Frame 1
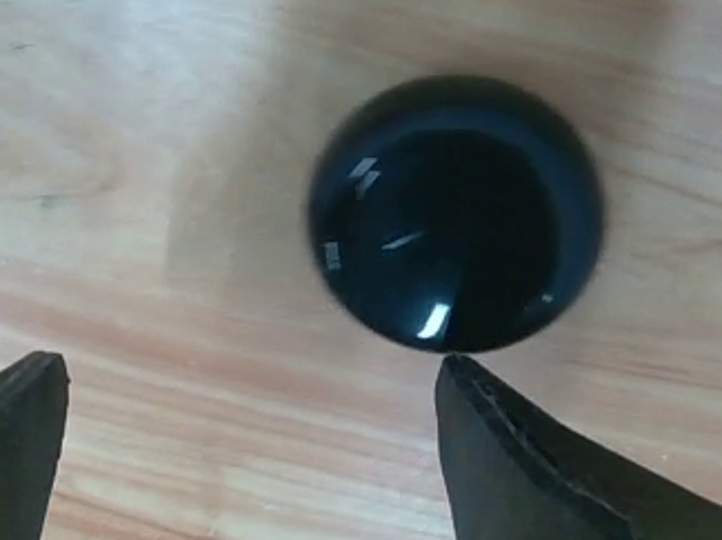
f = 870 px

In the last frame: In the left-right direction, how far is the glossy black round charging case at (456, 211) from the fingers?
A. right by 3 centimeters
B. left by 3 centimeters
A. right by 3 centimeters
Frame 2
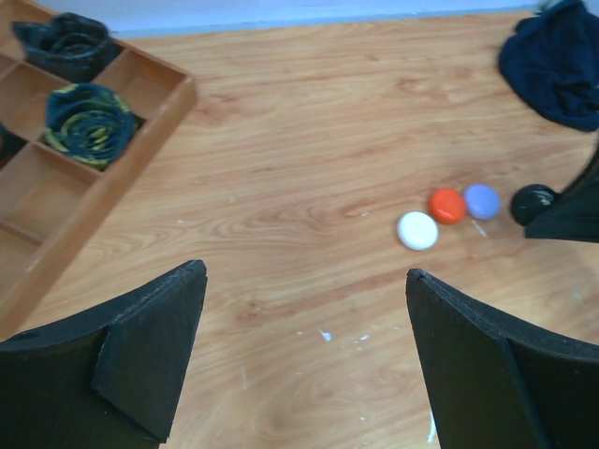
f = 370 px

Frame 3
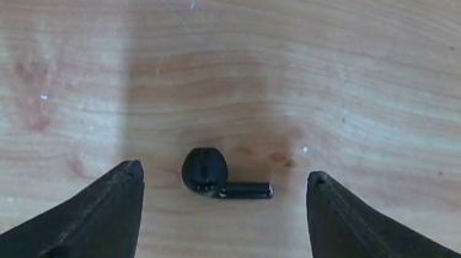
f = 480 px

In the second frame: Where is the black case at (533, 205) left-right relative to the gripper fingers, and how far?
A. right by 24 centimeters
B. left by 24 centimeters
A. right by 24 centimeters
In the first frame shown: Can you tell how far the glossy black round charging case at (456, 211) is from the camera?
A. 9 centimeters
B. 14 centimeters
B. 14 centimeters
